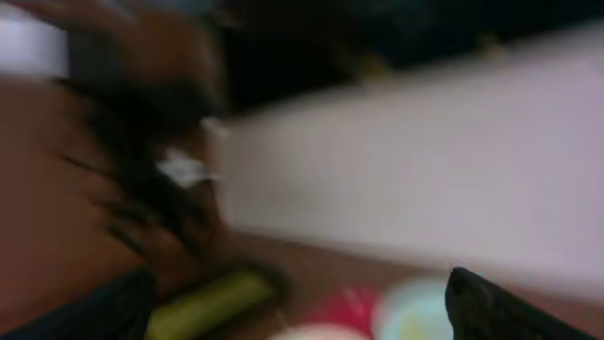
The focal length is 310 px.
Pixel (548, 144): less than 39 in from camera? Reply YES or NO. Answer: YES
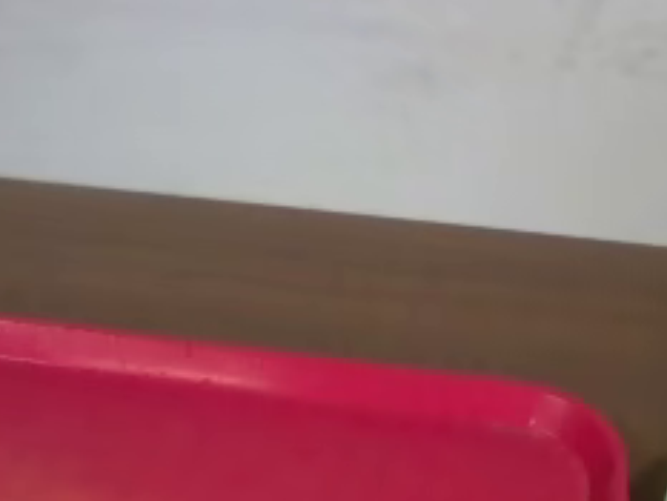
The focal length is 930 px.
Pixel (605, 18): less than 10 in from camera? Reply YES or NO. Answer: NO
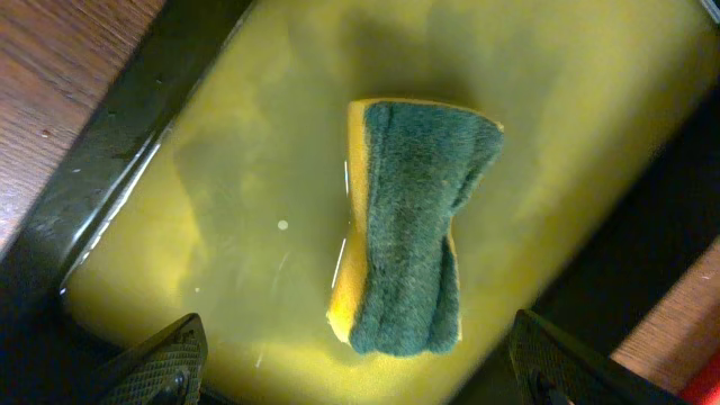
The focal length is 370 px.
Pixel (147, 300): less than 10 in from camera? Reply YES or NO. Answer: YES
